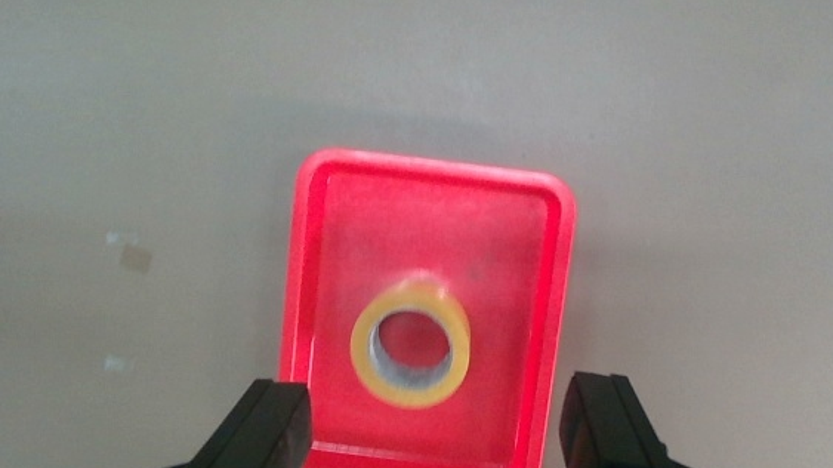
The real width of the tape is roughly 11 centimeters.
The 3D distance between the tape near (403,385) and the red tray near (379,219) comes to 16 centimeters.
